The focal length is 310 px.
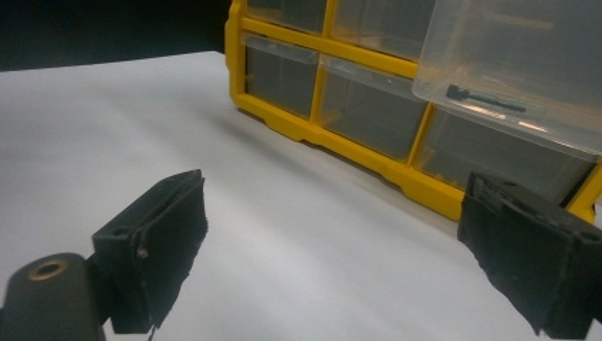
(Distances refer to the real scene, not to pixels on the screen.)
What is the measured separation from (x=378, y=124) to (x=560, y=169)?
0.148 m

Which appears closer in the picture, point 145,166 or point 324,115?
point 145,166

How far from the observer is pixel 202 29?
2.117 feet

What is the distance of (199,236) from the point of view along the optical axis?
3.62 inches

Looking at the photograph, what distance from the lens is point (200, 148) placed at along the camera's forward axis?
1.104ft

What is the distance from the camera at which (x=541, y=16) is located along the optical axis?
20.2 centimetres

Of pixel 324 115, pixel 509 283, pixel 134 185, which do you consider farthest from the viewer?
pixel 324 115

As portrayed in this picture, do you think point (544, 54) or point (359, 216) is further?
point (359, 216)

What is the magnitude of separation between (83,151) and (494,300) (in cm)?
38.1

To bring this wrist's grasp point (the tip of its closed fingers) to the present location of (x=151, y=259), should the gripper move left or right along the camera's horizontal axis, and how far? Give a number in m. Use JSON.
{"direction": "left", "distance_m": 0.042}

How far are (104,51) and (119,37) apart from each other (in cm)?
3.7

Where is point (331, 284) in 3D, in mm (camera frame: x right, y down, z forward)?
(21, 78, 209)

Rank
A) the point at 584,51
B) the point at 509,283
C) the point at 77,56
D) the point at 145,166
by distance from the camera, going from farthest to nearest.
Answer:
1. the point at 77,56
2. the point at 145,166
3. the point at 584,51
4. the point at 509,283

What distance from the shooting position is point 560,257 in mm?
60

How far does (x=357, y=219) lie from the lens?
0.269 meters

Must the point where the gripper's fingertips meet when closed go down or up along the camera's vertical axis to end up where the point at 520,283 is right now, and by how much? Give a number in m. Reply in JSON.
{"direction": "down", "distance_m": 0.019}

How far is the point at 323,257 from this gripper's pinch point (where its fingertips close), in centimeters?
13.0

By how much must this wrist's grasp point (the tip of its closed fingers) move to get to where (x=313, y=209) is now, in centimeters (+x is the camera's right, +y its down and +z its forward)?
(0.2, 2.8, 16.1)

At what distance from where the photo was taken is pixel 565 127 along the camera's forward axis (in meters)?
0.210

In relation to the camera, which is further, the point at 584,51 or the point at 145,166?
the point at 145,166

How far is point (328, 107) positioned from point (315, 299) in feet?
0.689

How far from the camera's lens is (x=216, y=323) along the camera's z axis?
7.00 inches

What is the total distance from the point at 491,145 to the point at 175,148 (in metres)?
0.301

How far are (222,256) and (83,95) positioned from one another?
0.352m

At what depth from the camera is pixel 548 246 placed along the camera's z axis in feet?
0.205

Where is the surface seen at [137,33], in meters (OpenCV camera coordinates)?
(-0.298, -0.249, 0.559)

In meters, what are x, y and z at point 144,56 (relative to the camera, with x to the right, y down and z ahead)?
(-0.297, -0.217, 0.584)
